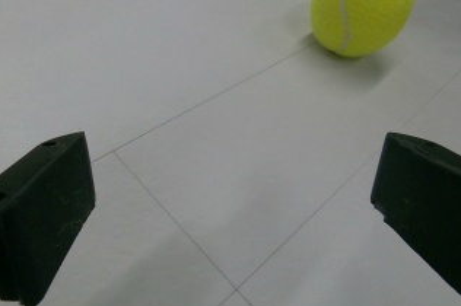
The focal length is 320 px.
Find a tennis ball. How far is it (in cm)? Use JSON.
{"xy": [355, 25], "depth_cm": 20.3}
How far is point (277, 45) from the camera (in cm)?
23.9
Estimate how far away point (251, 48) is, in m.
0.233
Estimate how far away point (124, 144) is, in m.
0.165
